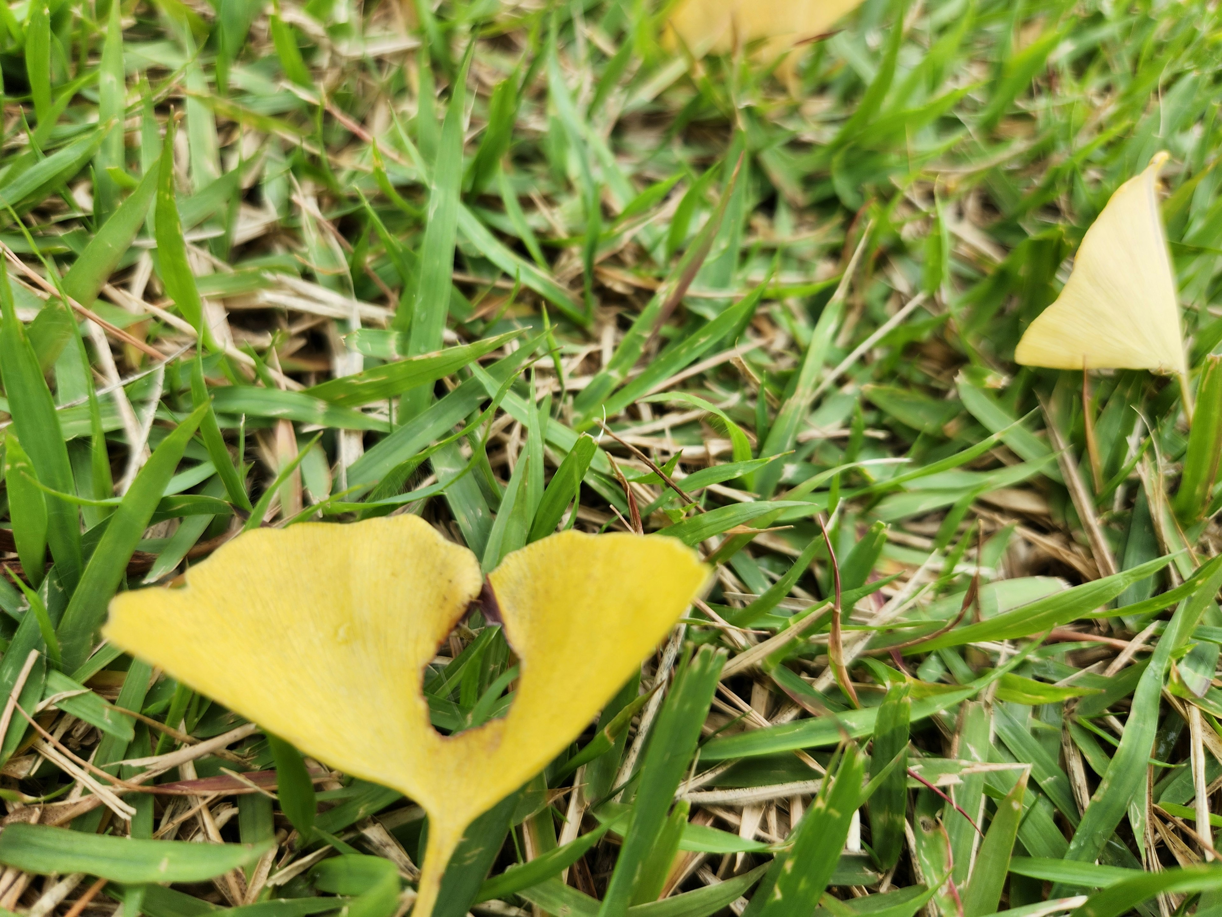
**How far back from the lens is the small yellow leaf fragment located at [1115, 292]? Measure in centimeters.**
About 13 cm

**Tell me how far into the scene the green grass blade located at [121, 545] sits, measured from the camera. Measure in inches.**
About 4 in

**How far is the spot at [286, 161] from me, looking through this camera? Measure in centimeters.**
About 15 cm

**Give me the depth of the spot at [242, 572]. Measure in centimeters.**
About 9 cm

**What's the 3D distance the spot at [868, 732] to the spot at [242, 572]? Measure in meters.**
About 0.08 m

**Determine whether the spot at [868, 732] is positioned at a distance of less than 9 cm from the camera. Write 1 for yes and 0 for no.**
0

